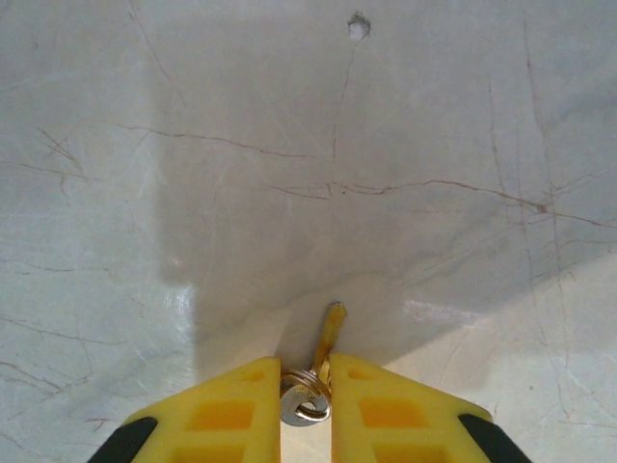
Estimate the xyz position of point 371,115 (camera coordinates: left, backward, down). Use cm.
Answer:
(-1.4, -7.6, -2.3)

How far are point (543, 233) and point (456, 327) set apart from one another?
0.03m

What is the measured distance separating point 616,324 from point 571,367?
0.01 meters

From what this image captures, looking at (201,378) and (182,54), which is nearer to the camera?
(182,54)

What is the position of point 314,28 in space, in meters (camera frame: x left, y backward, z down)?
(-0.002, -0.071, -0.038)

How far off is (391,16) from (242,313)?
69mm

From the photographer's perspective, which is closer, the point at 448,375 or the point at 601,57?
the point at 601,57

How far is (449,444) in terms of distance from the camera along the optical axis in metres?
0.06

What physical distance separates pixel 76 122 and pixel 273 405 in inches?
2.63

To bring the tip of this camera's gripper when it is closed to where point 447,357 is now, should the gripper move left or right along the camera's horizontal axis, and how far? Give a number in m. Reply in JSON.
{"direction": "right", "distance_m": 0.035}

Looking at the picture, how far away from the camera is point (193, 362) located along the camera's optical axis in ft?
0.30

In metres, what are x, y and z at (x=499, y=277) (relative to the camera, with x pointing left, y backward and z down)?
(-0.045, -0.087, 0.010)

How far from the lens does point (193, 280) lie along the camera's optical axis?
0.09m

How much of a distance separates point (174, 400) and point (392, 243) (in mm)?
54

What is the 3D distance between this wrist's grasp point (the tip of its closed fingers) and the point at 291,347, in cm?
0.8

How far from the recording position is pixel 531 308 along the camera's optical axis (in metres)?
0.09

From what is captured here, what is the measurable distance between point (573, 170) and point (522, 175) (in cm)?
1.1

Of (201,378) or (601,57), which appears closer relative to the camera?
(601,57)

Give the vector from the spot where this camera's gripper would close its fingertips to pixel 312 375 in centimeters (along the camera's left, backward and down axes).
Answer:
(-0.2, 0.0, 0.0)

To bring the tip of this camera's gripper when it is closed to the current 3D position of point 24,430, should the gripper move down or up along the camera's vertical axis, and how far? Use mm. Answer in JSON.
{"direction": "down", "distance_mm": 17}

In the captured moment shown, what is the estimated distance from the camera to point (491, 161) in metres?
0.08

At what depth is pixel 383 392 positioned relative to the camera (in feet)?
0.23

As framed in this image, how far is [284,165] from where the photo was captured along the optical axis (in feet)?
0.26

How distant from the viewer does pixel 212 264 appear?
0.279 feet

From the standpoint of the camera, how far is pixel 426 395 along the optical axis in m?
0.07
